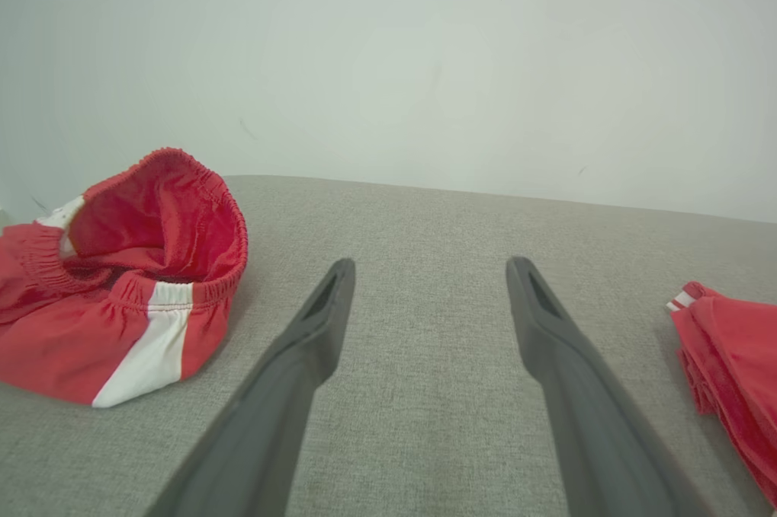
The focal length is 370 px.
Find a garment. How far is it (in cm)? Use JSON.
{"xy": [85, 302], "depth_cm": 20.8}
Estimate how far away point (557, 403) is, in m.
0.076
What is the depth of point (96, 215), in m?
0.229
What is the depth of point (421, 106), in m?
0.602
